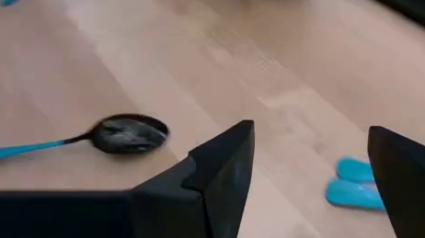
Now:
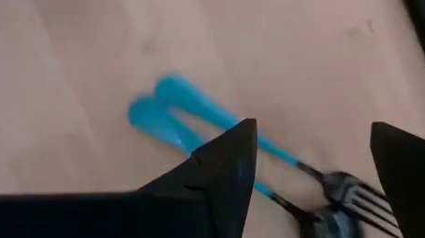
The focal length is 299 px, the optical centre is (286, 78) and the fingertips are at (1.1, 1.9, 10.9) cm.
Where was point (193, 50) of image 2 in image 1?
[348, 136]
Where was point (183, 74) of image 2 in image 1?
[351, 156]
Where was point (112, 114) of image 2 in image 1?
[316, 202]
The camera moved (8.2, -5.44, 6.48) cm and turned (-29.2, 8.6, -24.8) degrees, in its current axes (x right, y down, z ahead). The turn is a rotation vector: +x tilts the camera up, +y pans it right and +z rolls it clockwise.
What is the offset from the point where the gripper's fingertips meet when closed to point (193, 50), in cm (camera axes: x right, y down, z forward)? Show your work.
In image 1: (348, 136)
Lens distortion: small
With the camera's turn undone = (348, 136) rotated by (29.2, -8.6, 24.8) degrees = (307, -4)
Parallax in x = 307 - 193 = 114 px
Pixels from centre = 307 - 286 = 21 px
Depth = (focal length · move right - pixels from centre · move ahead) / parallax = (299 · 8.2 - 21 · 6.48) / 114 = (2451.8 - 136.08) / 114 = 2315.72 / 114 = 20.3 cm
Right of the camera = (x - centre x) · depth / focal length = (193 - 286) · 20.3 / 299 = -6.3 cm
Down from the camera = (y - centre y) · depth / focal length = (50 - 78) · 20.3 / 299 = -1.9 cm
From the fingertips = (right, down, depth) - fingertips = (-6.3, -1.9, 20.3) - (1.1, 1.9, 10.9) = (-7.4, -3.8, 9.4) cm
Between the fingers? no
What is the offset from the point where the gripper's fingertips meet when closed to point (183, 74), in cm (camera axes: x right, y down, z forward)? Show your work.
In image 1: (351, 156)
Lens distortion: small
With the camera's turn undone = (351, 156) rotated by (29.2, -8.6, 24.8) degrees = (300, 15)
Parallax in x = 300 - 183 = 117 px
Pixels from centre = 300 - 286 = 14 px
Depth = (focal length · move right - pixels from centre · move ahead) / parallax = (299 · 8.2 - 14 · 6.48) / 117 = (2451.8 - 90.72) / 117 = 2361.08 / 117 = 20.2 cm
Right of the camera = (x - centre x) · depth / focal length = (183 - 286) · 20.2 / 299 = -7.0 cm
Down from the camera = (y - centre y) · depth / focal length = (74 - 78) · 20.2 / 299 = -0.3 cm
From the fingertips = (right, down, depth) - fingertips = (-7.0, -0.3, 20.2) - (1.1, 1.9, 10.9) = (-8.1, -2.2, 9.3) cm
Between the fingers? no
